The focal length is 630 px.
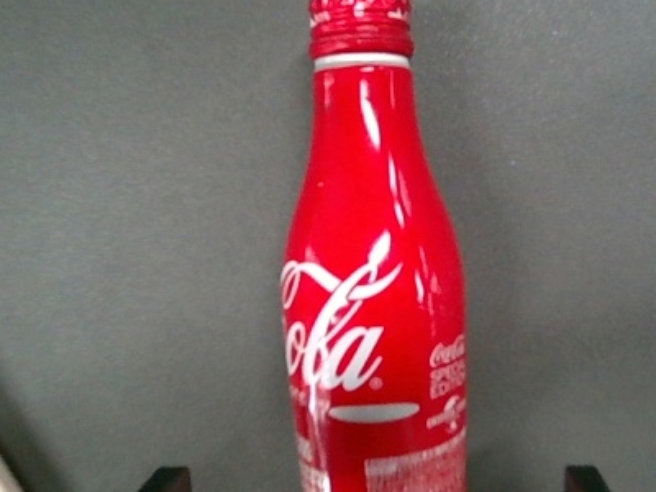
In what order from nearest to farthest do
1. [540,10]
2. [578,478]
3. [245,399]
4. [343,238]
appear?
[578,478], [343,238], [540,10], [245,399]

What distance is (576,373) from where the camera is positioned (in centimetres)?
20.1

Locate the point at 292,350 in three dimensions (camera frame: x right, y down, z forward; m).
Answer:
(-0.009, 0.028, 0.171)

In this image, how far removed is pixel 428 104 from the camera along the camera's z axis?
0.651 ft

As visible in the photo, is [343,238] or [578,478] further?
[343,238]

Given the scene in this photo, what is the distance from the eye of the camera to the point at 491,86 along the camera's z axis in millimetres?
195

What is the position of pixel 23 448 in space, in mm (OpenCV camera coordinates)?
(-103, 70, 228)

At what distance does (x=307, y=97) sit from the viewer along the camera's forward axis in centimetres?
20.4

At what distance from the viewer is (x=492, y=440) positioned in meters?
0.207

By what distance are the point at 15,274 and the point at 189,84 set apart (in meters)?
0.086

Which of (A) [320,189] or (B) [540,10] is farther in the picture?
(B) [540,10]

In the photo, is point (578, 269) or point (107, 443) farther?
point (107, 443)

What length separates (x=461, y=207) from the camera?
0.200 m

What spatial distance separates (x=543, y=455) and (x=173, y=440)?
0.414 ft

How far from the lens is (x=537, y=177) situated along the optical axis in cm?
19.6

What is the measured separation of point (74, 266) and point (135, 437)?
6.1 centimetres

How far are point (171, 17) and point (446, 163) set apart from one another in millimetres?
98

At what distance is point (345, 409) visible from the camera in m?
0.162

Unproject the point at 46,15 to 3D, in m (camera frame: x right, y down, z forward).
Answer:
(-0.087, -0.072, 0.211)

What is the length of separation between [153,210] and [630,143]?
0.155 metres

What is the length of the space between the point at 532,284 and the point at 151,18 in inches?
5.79

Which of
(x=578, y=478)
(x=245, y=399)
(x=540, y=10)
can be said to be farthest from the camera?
(x=245, y=399)

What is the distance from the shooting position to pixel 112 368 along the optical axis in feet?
0.725
